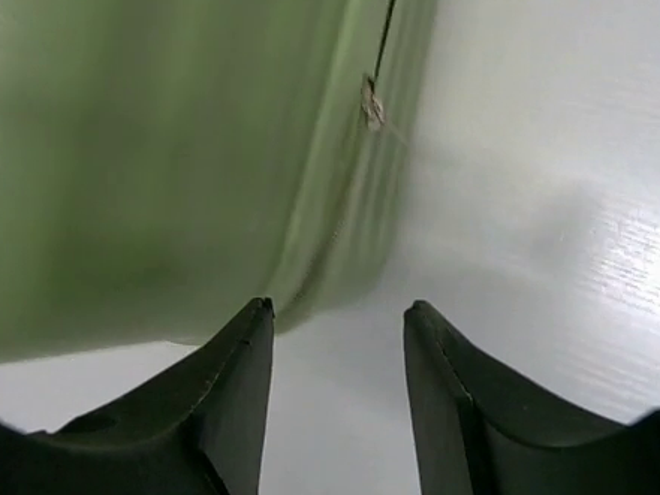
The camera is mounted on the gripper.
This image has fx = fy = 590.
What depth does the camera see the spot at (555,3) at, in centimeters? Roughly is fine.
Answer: 28 cm.
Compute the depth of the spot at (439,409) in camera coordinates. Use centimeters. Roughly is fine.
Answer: 9 cm.
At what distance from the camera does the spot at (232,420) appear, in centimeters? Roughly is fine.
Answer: 9 cm.
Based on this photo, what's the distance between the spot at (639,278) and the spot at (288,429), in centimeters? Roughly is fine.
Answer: 20 cm.
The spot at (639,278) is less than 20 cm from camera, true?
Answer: No.
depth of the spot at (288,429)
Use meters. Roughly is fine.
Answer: 0.34 m.
